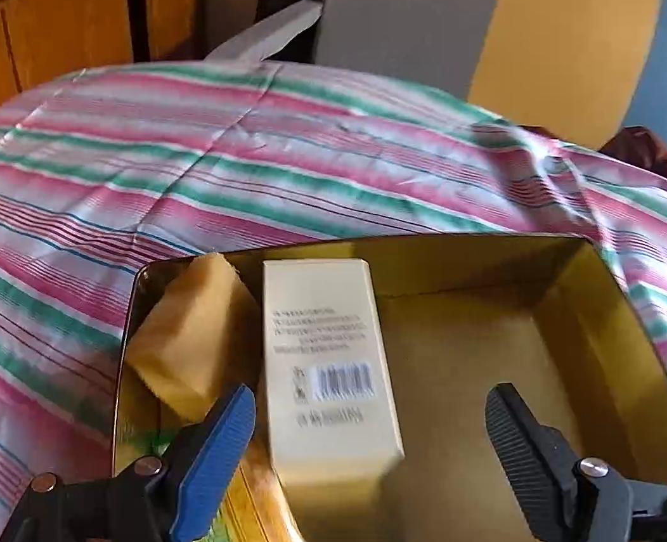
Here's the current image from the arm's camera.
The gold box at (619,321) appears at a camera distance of 18.6 centimetres.
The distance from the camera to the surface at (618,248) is 29.9 centimetres.
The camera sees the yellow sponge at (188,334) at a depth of 14.7 centimetres.
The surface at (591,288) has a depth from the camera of 21.0 centimetres.
